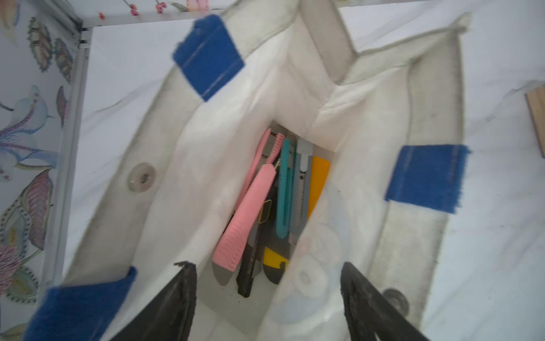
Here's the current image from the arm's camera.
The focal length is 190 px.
how far do the fingers have to go forward to get to the pink art knife @ column 250, row 212
No need to be exact. -> ~16 centimetres
Measure the sideways offset of the pink art knife @ column 250, row 212 from the jaws. No need to be exact. -> Left: 3 centimetres
